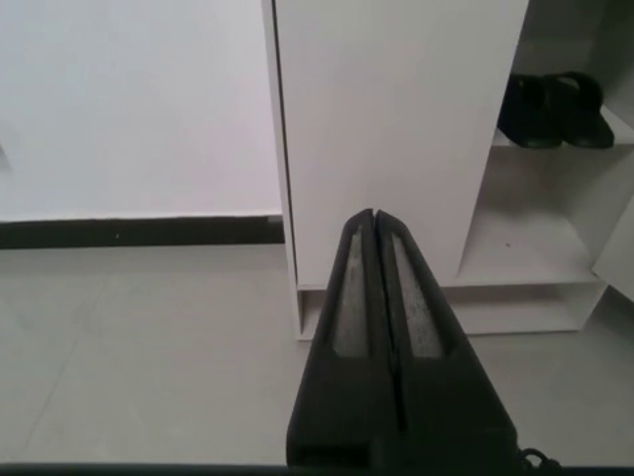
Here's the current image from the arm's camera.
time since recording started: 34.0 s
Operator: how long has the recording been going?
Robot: it's been going for 34.0 s.
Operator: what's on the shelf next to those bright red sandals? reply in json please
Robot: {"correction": "the footwear on the shelf is black, not bright red", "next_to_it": "nothing else can be seen on that shelf"}
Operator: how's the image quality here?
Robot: a bit soft and grainy, with dull, even light
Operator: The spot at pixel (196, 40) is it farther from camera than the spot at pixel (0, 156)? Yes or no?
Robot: no
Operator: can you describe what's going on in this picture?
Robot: a dark gripper points forward from the bottom of the frame, with its fingers close together and nothing obvious held in them. ahead is a white cabinet against a white wall, with its right side open to show black footwear on a shelf. the floor is pale grey and there's a dark skirting strip along the wall.
